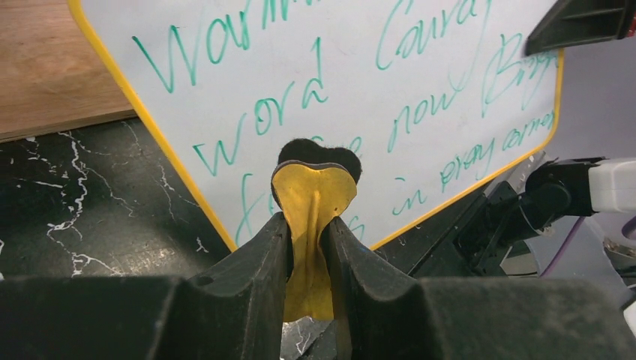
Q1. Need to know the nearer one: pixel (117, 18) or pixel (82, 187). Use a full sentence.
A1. In this photo, of pixel (117, 18) and pixel (82, 187), the one closer to the camera is pixel (117, 18).

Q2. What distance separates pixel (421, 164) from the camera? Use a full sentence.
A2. In this image, the depth of pixel (421, 164) is roughly 292 millimetres.

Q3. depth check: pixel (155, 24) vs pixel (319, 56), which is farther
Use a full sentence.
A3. Comparing how far pixel (155, 24) and pixel (319, 56) are from the camera, the farther is pixel (319, 56).

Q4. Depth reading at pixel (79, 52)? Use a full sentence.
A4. The estimated depth of pixel (79, 52) from the camera is 296 millimetres.

